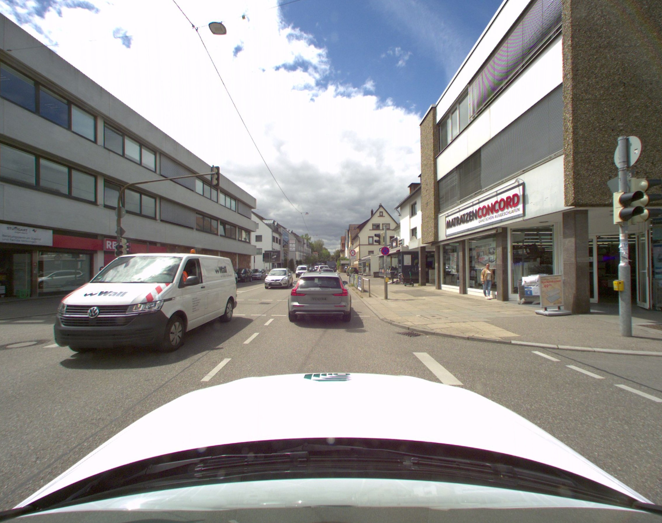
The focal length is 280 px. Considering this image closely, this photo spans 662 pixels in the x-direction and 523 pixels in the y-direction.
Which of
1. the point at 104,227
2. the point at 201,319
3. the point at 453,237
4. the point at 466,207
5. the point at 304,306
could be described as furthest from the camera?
the point at 104,227

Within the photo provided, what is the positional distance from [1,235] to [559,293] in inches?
862

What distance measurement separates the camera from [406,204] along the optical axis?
109ft

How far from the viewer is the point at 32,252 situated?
1394 cm

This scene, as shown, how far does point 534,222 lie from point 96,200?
74.5 feet

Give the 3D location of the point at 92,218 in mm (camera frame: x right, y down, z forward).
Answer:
(-13672, -2423, 15902)

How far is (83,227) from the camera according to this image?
15.3m

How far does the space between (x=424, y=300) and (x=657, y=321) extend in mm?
6547

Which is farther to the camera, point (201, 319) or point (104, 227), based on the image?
point (104, 227)

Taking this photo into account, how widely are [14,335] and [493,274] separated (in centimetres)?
1574

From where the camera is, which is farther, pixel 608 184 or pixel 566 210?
pixel 566 210

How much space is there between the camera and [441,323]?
7355 millimetres

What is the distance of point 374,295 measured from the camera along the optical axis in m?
15.6

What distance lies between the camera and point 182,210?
2530cm

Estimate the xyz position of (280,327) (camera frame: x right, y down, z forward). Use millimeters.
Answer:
(-1357, 1727, 7421)

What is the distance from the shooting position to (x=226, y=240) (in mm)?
33370

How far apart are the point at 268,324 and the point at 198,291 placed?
7.56 feet

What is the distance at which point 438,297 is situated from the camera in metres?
13.0

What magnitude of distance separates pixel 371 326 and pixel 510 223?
700cm

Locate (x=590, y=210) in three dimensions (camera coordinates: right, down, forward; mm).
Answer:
(7493, -1448, 8474)

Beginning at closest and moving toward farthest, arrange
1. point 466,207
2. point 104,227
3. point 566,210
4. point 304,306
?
point 304,306 < point 566,210 < point 466,207 < point 104,227

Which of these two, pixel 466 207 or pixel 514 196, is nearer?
pixel 514 196

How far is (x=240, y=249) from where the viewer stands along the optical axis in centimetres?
3761
